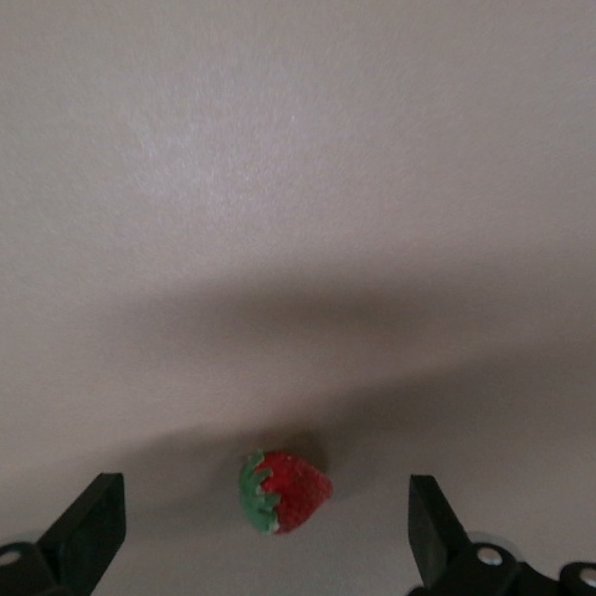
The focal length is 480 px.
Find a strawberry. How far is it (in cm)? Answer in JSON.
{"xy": [282, 489], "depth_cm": 17.7}
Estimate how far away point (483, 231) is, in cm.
18.7
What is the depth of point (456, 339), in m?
0.193
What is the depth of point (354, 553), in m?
0.206
